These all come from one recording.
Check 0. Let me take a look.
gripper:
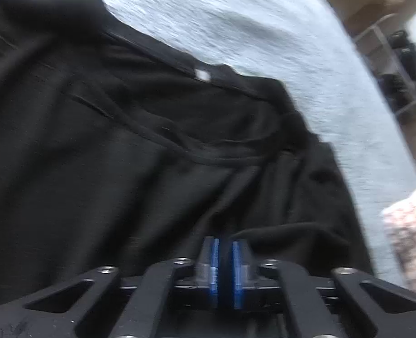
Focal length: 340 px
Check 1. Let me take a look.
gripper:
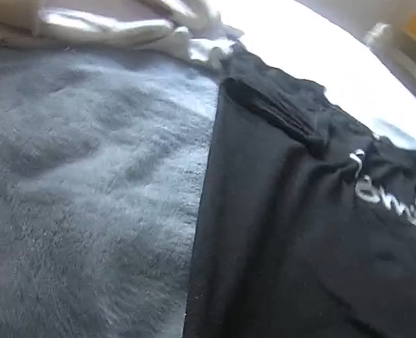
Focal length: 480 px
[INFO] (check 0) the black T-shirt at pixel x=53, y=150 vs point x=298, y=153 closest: the black T-shirt at pixel x=53, y=150
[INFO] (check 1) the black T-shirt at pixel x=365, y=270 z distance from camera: 30.9 centimetres
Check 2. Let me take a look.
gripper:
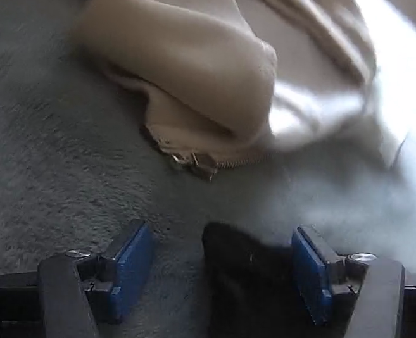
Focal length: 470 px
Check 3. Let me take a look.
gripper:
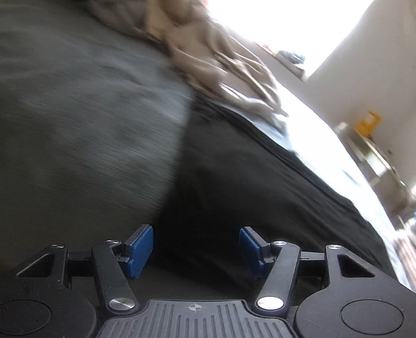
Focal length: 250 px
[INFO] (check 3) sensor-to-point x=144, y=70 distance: 30.8 centimetres
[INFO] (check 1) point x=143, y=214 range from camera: 23.9 centimetres
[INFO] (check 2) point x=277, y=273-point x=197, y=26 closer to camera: point x=277, y=273
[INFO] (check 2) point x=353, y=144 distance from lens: 30.0 centimetres
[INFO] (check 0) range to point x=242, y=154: 22.6 centimetres
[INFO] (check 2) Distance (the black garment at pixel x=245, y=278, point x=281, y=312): 1.6 centimetres
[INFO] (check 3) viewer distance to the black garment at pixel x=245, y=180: 24.7 centimetres
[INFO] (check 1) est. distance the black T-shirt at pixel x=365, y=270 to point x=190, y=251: 13.9 centimetres
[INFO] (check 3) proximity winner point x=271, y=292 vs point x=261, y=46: point x=271, y=292
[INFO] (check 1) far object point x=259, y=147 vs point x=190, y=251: point x=259, y=147
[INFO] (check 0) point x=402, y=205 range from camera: 33.4 centimetres
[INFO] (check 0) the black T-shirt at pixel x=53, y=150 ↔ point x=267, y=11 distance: 35.1 centimetres
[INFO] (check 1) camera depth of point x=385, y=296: 29.6 centimetres
